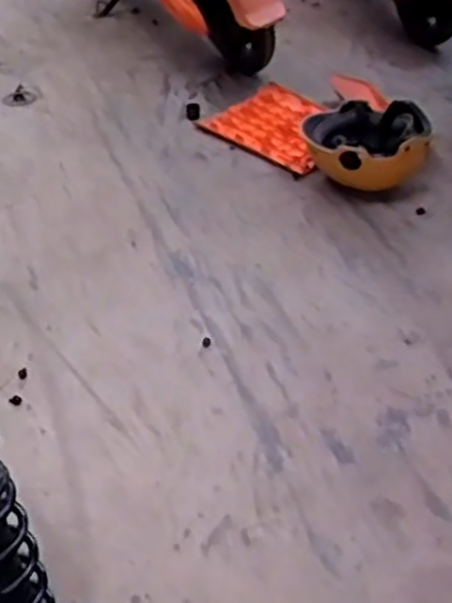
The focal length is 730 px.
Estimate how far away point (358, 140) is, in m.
1.525
